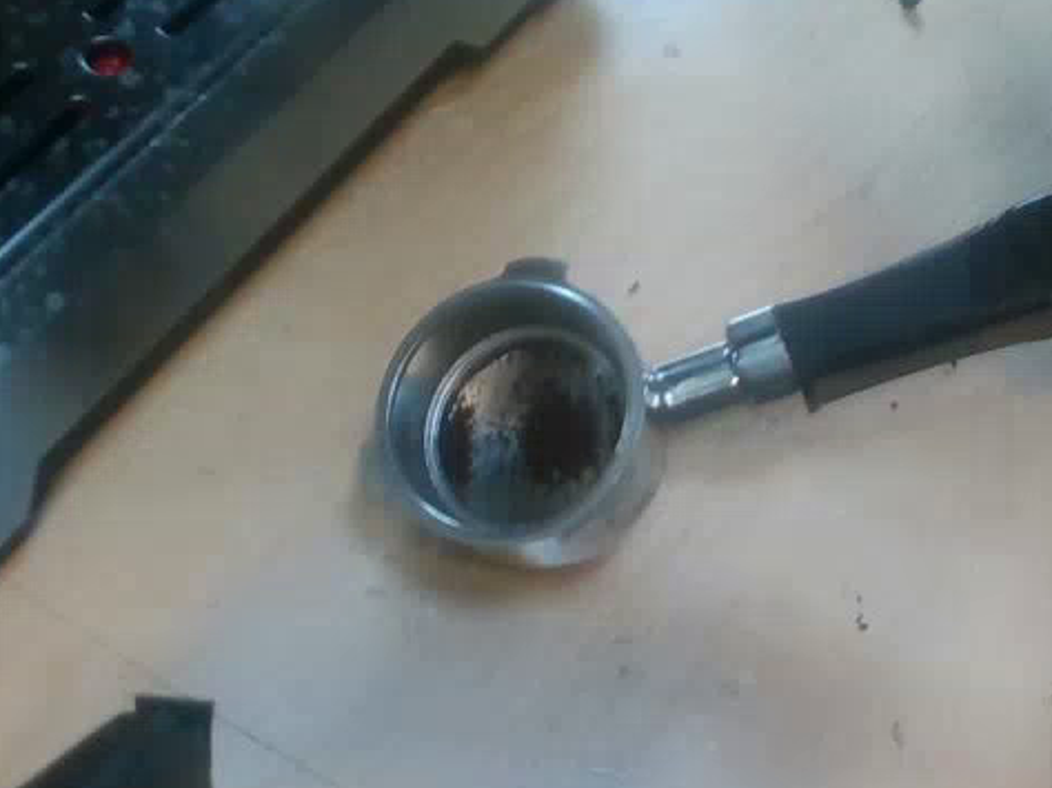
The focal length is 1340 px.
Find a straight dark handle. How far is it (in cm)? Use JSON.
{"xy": [935, 305], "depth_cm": 28.7}
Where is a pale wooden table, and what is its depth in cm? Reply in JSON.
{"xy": [868, 649], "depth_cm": 31.1}
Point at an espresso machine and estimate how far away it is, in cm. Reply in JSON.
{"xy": [92, 138], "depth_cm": 28.8}
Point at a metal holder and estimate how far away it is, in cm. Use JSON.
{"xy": [513, 427], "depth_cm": 31.6}
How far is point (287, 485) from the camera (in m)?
0.313
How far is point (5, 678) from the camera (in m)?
0.284
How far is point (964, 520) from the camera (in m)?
0.330
